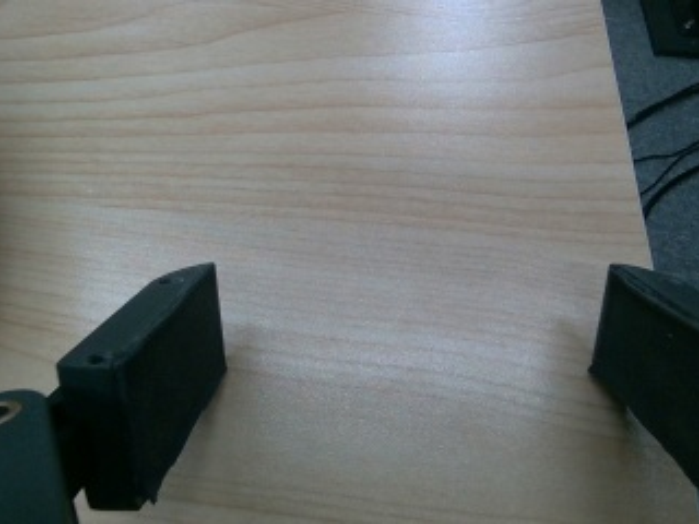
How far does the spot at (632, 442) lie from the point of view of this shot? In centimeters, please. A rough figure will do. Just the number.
9
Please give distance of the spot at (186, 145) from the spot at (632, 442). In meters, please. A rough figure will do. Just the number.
0.13
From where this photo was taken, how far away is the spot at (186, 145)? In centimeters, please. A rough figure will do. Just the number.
13
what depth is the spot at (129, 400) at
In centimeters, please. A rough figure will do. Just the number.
6
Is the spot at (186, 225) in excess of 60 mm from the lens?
Yes
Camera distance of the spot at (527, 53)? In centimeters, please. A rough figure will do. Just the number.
15
